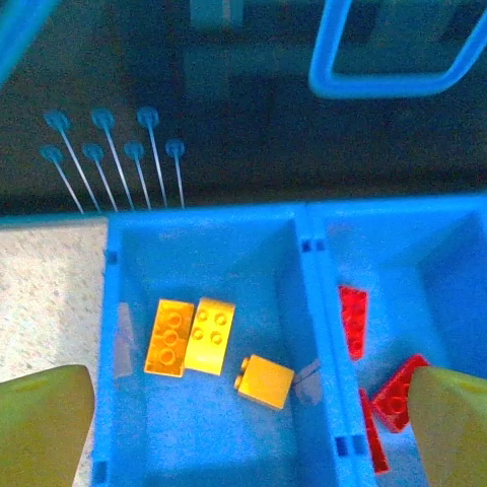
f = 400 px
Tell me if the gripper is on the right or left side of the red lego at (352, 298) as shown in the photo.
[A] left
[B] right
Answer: A
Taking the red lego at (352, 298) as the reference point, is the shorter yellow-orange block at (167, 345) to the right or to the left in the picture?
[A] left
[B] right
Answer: A
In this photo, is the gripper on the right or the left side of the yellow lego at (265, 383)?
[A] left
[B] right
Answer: A
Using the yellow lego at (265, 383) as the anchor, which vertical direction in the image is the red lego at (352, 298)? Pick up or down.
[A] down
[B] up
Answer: B
